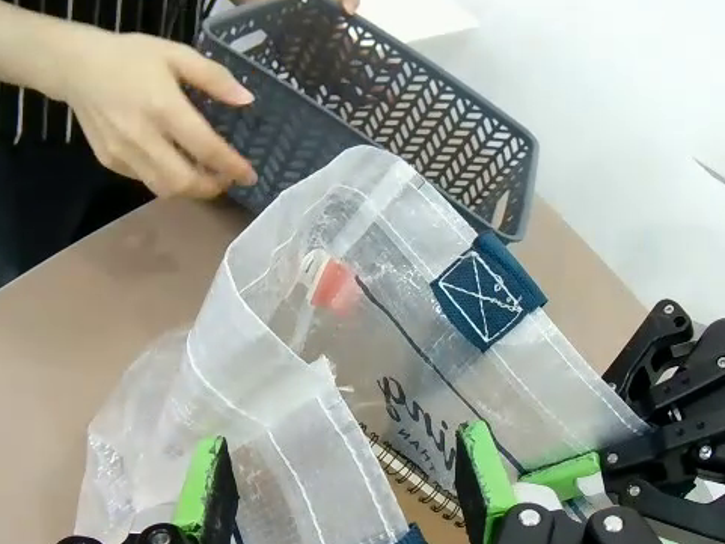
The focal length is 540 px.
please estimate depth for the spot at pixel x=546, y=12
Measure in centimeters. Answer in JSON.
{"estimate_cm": 120.0}
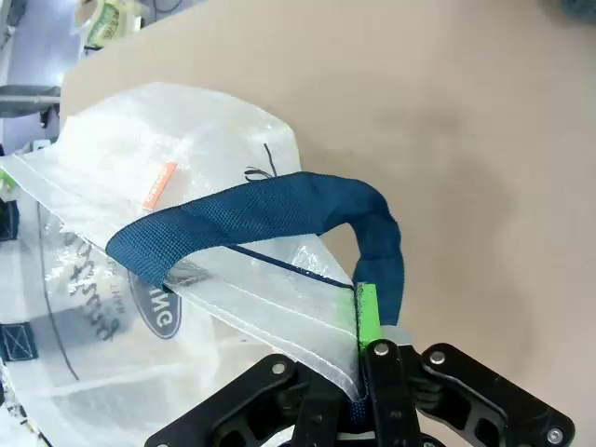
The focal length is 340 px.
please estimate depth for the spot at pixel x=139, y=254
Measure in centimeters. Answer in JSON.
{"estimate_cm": 11.8}
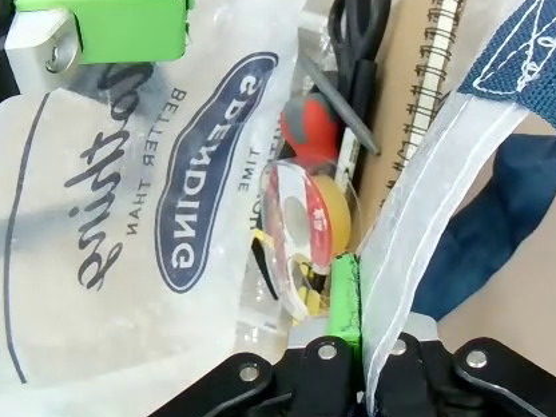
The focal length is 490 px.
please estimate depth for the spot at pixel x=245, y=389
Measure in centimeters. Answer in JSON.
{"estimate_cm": 9.3}
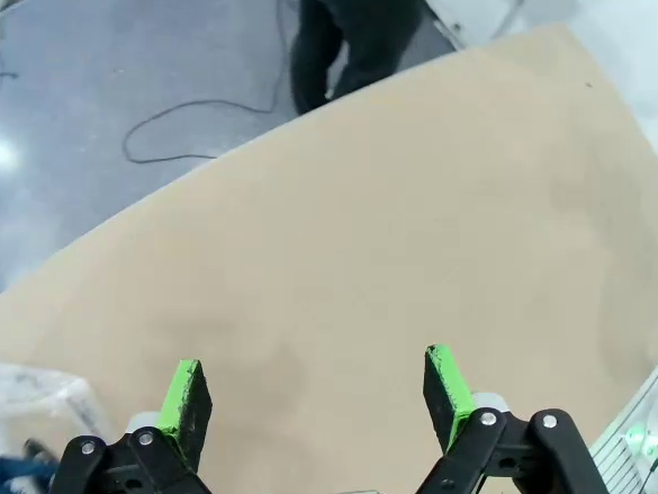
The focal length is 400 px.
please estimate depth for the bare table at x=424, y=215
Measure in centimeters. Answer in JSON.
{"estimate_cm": 47.9}
